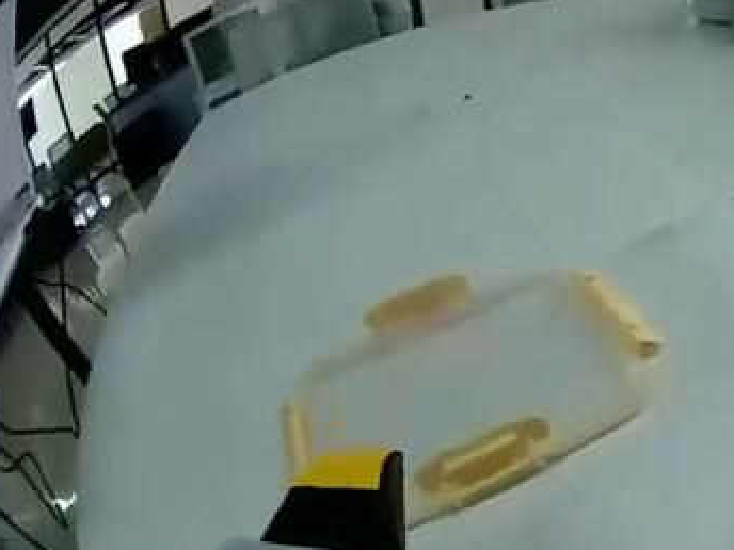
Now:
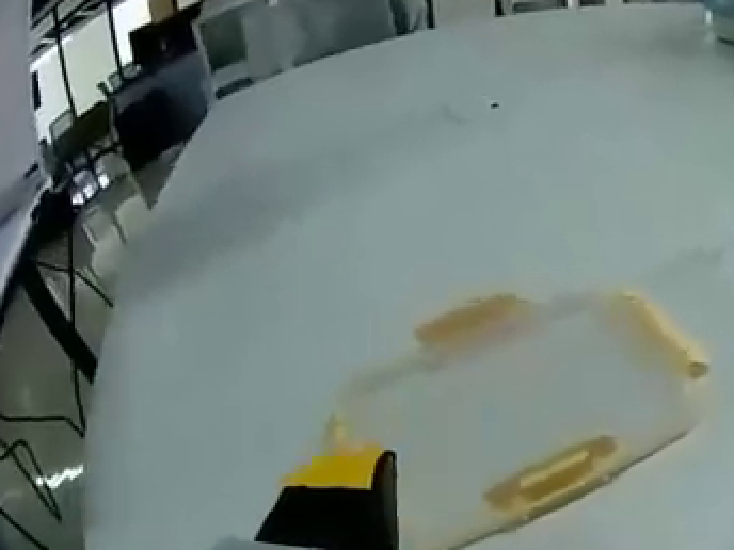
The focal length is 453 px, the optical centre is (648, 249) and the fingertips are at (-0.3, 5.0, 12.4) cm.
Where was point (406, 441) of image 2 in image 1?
[360, 429]
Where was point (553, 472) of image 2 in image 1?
[478, 455]
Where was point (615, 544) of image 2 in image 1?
[566, 533]
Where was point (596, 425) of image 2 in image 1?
[530, 407]
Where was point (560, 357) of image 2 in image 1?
[505, 338]
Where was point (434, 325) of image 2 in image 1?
[382, 310]
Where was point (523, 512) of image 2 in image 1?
[455, 498]
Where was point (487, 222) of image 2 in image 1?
[451, 210]
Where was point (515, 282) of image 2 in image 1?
[475, 266]
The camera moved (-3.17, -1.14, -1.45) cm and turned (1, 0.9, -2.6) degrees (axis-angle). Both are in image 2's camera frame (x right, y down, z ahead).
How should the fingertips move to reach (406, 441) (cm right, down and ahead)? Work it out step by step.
Same point in image 1: (360, 429)
Lens distortion: too large to triangulate
Depth ≈ 19.4 cm
Right of the camera ≈ -12.5 cm
Down from the camera ≈ 9.9 cm
Offset = (right, down, depth) - fingertips = (-12.5, 9.9, 19.4) - (-0.3, 5.0, 12.4) = (-12.2, 4.9, 7.0) cm
Between the fingers? no
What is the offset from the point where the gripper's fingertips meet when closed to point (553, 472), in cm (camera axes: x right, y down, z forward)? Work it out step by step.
Same point in image 1: (478, 455)
Lens distortion: too large to triangulate
Depth ≈ 18.1 cm
Right of the camera ≈ -4.2 cm
Down from the camera ≈ 9.9 cm
Offset = (right, down, depth) - fingertips = (-4.2, 9.9, 18.1) - (-0.3, 5.0, 12.4) = (-3.9, 4.9, 5.7) cm
Between the fingers? no
